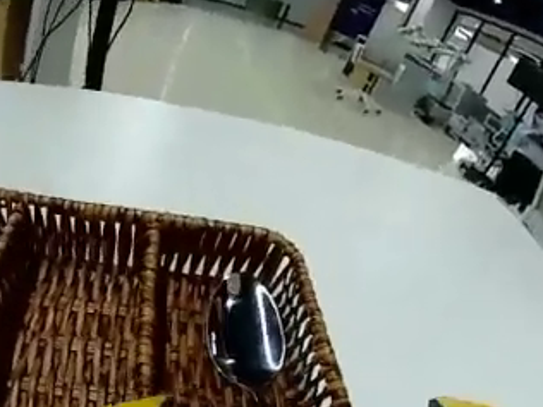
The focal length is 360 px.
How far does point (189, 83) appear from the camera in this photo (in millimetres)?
2515

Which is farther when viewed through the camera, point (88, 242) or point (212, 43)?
point (212, 43)

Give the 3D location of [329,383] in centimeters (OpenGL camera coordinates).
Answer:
(2.4, -7.7, -14.2)

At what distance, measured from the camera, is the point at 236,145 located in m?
0.401

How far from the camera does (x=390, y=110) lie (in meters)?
3.697

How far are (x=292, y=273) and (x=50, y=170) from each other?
223 mm

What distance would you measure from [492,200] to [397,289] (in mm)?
484

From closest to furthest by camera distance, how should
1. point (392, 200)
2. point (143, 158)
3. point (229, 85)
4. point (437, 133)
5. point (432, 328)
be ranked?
1. point (432, 328)
2. point (143, 158)
3. point (392, 200)
4. point (229, 85)
5. point (437, 133)

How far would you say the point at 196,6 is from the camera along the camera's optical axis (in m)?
4.529

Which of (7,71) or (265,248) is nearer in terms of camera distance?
(265,248)

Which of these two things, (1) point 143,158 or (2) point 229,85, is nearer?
(1) point 143,158

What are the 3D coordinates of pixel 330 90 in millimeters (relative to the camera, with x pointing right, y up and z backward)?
(572, 1140, -3480)

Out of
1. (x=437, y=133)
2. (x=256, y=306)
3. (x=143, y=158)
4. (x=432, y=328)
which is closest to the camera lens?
(x=256, y=306)

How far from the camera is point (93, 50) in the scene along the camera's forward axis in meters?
0.589

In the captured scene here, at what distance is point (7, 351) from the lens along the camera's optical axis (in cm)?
13.9

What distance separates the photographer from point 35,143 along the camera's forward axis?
29.3cm

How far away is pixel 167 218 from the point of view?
0.192 m

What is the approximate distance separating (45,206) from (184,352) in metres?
0.113

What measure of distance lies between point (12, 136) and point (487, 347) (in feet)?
1.598

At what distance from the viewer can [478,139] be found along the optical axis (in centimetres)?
326.3

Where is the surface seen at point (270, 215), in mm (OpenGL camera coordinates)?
(-1, -10, -312)

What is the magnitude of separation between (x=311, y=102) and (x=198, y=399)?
9.887 ft

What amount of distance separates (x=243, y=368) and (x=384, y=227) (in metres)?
0.251
